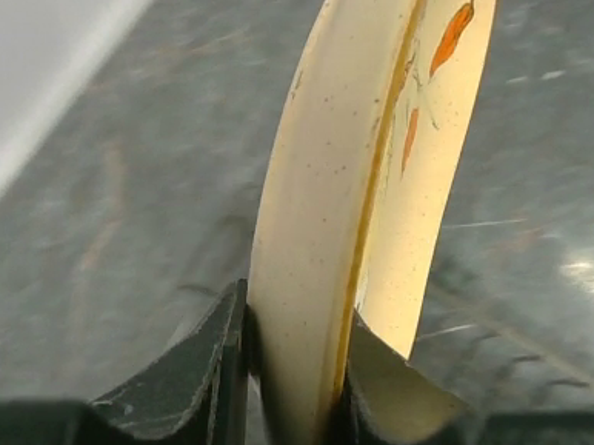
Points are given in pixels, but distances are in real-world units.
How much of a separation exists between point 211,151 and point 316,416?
17.91 inches

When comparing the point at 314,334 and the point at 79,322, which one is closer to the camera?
the point at 314,334

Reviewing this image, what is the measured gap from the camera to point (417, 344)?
46.0cm

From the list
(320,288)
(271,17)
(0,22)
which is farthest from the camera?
(271,17)

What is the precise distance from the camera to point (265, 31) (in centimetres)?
54.5

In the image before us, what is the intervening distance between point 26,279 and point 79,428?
55.7 cm

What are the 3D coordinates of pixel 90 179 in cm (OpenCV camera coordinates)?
(-18.9, -3.9, 54.8)

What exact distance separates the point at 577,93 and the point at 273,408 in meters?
0.46

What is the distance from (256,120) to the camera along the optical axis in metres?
0.53

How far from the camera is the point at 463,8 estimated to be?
187 millimetres

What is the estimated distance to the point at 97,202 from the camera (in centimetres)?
54.2

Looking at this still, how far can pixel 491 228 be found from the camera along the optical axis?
0.47m

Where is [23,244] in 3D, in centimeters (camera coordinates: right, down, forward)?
(-25.1, 2.0, 54.8)

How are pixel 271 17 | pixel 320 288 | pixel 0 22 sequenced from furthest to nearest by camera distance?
pixel 271 17 → pixel 0 22 → pixel 320 288

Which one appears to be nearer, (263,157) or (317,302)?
(317,302)

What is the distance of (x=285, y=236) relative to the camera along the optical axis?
0.307ft

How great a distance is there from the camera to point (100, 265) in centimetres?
52.8

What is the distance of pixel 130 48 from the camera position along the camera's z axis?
571 mm

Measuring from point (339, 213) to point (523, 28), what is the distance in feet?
1.57

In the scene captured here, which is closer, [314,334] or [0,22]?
[314,334]

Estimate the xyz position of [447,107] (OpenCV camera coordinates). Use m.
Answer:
(0.054, -0.041, 0.217)

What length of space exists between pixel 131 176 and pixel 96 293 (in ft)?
0.35

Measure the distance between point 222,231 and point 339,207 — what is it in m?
0.43
